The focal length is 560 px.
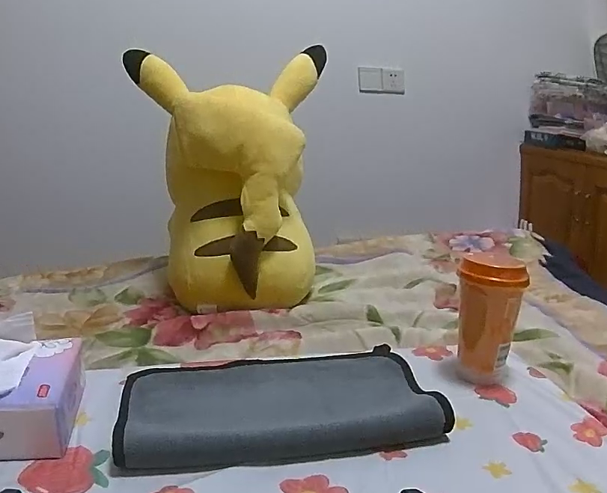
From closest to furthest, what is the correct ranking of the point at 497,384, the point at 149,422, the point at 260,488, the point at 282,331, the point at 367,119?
the point at 260,488
the point at 149,422
the point at 497,384
the point at 282,331
the point at 367,119

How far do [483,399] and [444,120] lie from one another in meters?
1.614

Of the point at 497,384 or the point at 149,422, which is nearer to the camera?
the point at 149,422

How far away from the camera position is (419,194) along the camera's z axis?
6.706 ft

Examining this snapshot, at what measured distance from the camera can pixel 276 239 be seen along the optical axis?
85.9 centimetres

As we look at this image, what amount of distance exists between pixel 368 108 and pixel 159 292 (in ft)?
4.054

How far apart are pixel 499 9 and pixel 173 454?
209.8 cm

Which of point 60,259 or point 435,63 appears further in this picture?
point 435,63

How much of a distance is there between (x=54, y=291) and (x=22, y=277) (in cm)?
12.1

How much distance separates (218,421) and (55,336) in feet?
1.389

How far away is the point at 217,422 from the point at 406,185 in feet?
5.461

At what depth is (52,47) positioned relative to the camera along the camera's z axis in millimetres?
1607

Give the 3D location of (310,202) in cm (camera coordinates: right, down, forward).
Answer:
(2.5, -15.5, 194.9)

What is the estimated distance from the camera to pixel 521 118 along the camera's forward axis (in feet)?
6.796

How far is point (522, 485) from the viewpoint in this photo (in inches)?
16.08

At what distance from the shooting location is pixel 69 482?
0.392m

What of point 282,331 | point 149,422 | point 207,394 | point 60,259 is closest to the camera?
point 149,422

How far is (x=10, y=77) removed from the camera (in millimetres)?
1589

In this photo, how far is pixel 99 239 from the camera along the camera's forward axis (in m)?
1.779

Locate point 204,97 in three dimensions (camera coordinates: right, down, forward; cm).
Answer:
(-14.0, -22.8, 81.2)

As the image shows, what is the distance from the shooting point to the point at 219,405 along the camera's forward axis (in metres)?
0.510

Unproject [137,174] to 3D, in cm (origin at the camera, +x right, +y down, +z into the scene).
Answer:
(-53.2, -24.8, 176.8)

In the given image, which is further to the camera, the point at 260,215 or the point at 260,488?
the point at 260,215
